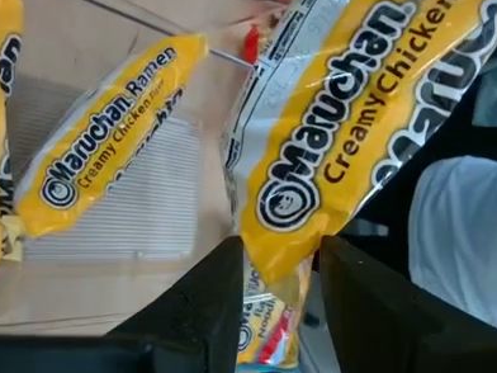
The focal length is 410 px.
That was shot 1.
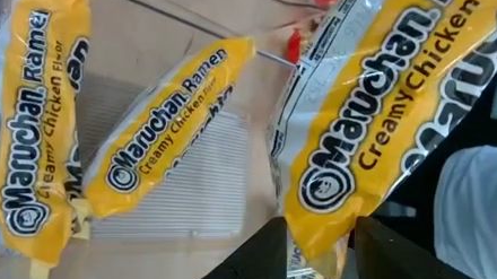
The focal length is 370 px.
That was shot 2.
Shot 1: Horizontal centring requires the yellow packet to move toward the right.
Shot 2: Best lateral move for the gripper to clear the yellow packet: right.
